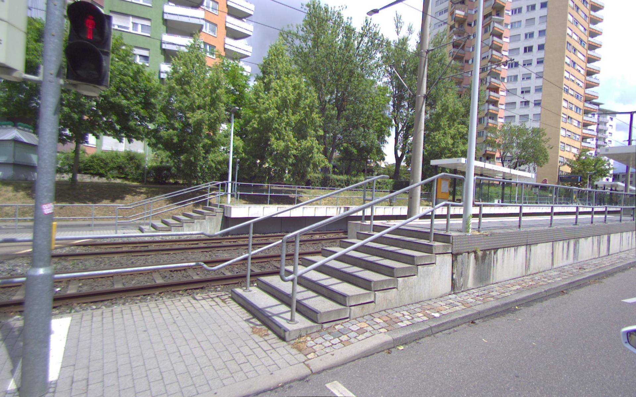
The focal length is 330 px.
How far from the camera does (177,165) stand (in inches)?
796

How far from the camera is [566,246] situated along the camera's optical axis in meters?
7.54

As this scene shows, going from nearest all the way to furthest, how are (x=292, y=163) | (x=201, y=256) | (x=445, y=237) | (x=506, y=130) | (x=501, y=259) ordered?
(x=445, y=237) → (x=501, y=259) → (x=201, y=256) → (x=292, y=163) → (x=506, y=130)

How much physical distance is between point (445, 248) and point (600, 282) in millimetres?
3839

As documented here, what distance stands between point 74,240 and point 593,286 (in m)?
12.0

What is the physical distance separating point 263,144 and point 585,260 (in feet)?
61.8

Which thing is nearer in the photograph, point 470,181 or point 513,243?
point 470,181

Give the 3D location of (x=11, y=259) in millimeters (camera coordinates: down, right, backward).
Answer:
(1146, -6302, -6648)

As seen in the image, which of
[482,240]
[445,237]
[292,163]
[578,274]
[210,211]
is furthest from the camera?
[292,163]

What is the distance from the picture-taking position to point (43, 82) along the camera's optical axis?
2286mm

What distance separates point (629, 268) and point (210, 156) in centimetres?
1880

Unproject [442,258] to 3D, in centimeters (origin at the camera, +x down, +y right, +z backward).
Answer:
(81, 178, -478)

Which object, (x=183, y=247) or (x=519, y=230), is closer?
(x=519, y=230)

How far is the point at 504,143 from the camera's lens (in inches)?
2333

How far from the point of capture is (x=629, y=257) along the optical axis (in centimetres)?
855

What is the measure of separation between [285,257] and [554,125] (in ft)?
248

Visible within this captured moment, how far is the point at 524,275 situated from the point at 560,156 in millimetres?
76667

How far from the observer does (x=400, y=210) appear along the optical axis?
17284 mm

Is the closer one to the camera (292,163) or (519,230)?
(519,230)

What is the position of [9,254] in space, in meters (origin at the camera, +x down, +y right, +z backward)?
(1.09, -6.60, -6.92)

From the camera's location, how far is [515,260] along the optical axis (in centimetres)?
613

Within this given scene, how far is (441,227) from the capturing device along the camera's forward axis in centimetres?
562

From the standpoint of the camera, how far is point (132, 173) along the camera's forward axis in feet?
80.1
